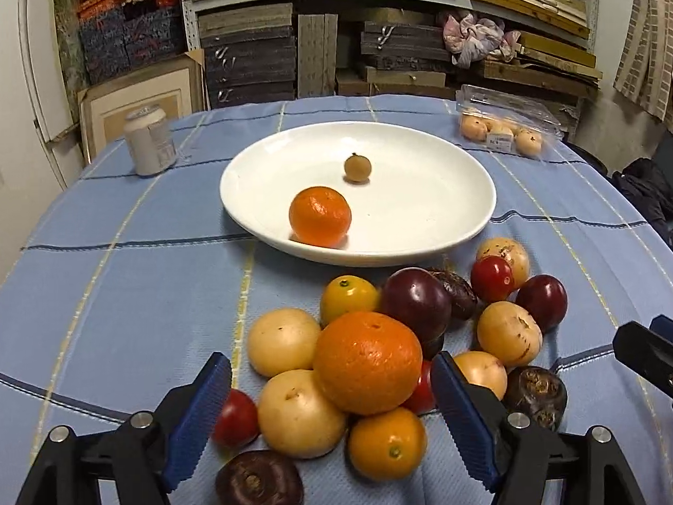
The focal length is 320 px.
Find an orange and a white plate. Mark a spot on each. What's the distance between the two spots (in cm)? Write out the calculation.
Orange: at (366, 358), depth ~ 12.0 cm
White plate: at (428, 197), depth ~ 29.6 cm
Gap across the image ~ 13.5 cm
Depth gap = 29.6 - 12.0 = 17.6 cm
Straight-line distance = sqrt(gap across the image**2 + depth gap**2) = sqrt(13.5**2 + 17.6**2) = 22.2 cm
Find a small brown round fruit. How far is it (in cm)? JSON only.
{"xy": [260, 490], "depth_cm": 11.7}
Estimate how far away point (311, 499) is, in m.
0.130
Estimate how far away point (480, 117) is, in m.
0.423
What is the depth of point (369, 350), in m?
0.121
